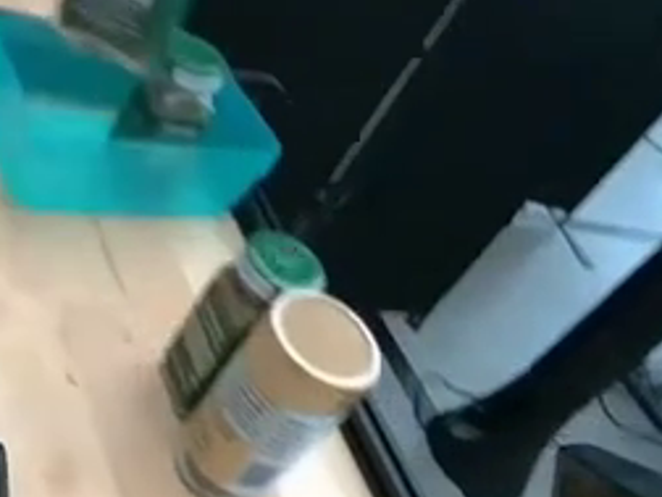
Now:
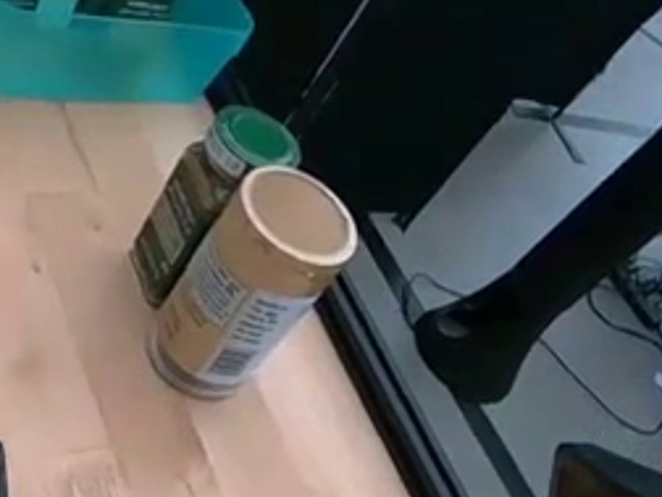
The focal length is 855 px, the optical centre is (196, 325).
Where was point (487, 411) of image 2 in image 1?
out of view
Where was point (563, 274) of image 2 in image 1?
[575, 378]
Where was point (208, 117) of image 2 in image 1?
[236, 235]
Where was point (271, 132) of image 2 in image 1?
[299, 257]
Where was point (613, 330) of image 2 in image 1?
[626, 434]
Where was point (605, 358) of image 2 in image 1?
hidden
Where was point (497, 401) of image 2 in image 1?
out of view
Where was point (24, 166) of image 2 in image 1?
[61, 280]
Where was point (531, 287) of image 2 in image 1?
[544, 391]
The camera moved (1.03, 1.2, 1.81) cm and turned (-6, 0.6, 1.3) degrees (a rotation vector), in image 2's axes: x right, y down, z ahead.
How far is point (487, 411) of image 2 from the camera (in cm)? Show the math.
Match in image 1: out of view, so can't triangulate
Estimated depth ≈ 188.9 cm
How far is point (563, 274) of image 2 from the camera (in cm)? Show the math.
Match in image 1: (575, 378)
Lens distortion: small
With the camera's turn undone = (575, 378) rotated by (6, -0.6, -1.3) degrees = (564, 280)
Parallax in y = 280 − 274 = 6 px, too small to triangulate
Estimated depth ≈ 167.7 cm
